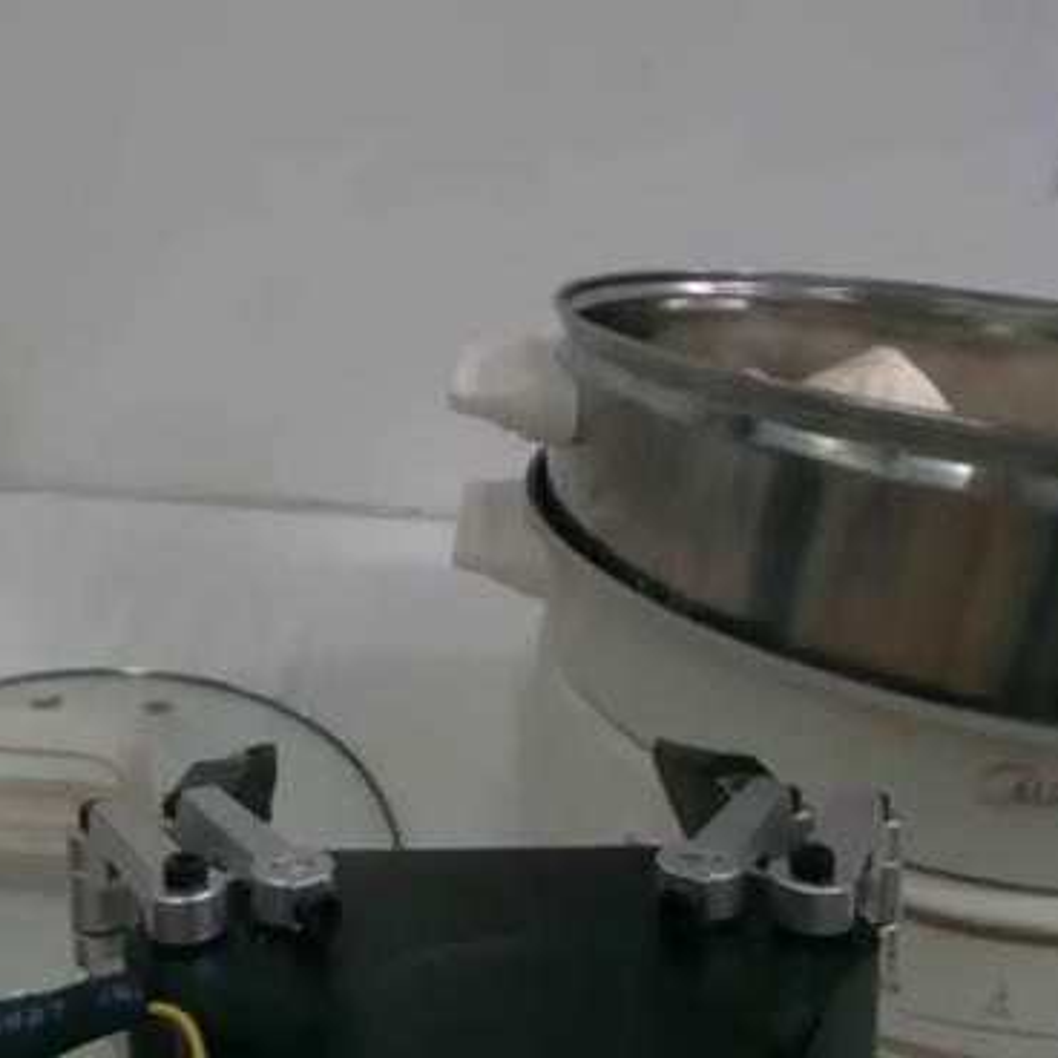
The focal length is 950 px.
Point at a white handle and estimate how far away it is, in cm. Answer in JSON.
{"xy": [510, 386], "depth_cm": 32.7}
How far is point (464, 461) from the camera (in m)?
0.706
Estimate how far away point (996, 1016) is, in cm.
26.8
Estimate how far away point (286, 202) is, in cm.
64.1
